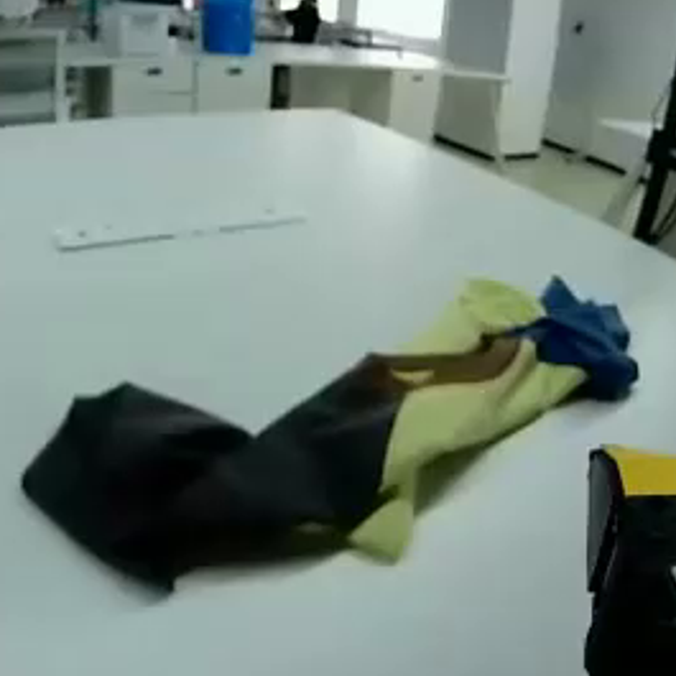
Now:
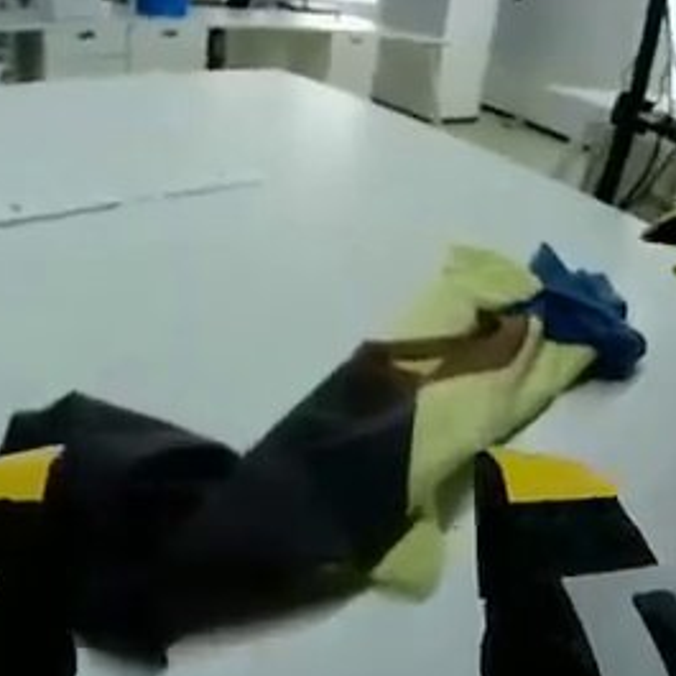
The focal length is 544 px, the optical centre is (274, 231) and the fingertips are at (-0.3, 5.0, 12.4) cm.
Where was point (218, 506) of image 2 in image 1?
[226, 473]
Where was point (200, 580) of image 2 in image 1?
[207, 528]
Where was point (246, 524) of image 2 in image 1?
[248, 489]
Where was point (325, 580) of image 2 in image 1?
[309, 539]
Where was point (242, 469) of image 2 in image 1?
[251, 446]
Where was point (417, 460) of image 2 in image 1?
[394, 450]
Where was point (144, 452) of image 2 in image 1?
[172, 427]
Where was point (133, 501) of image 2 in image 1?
[160, 462]
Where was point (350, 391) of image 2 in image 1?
[349, 392]
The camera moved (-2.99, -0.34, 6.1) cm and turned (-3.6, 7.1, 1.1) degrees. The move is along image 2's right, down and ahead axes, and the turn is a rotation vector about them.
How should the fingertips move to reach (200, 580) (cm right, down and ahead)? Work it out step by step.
Same point in image 1: (207, 528)
Lens distortion: too large to triangulate
Estimated depth ~ 17.5 cm
Right of the camera ~ -2.8 cm
Down from the camera ~ 13.3 cm
From the fingertips = (right, down, depth) - fingertips = (-2.8, 13.3, 17.5) - (-0.3, 5.0, 12.4) = (-2.5, 8.3, 5.1) cm
Is that point where the fingertips would close? no
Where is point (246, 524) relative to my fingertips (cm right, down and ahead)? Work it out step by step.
Same point in image 1: (248, 489)
Lens distortion: too large to triangulate
Estimated depth ~ 18.7 cm
Right of the camera ~ -1.1 cm
Down from the camera ~ 11.3 cm
From the fingertips = (right, down, depth) - fingertips = (-1.1, 11.3, 18.7) - (-0.3, 5.0, 12.4) = (-0.8, 6.3, 6.3) cm
Is that point where the fingertips would close? no
